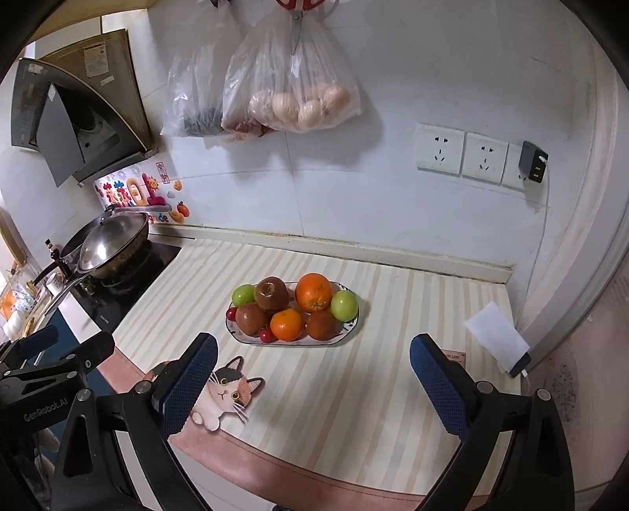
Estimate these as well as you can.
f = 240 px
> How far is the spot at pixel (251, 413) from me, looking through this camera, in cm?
About 36.2 cm.
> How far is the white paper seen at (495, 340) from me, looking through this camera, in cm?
About 37.2 cm.
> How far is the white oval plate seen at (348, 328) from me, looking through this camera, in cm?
About 44.8 cm.
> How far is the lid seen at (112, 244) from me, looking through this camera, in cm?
About 55.5 cm.
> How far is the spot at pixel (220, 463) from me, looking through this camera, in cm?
About 28.9 cm.
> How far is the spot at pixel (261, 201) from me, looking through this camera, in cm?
About 60.7 cm.
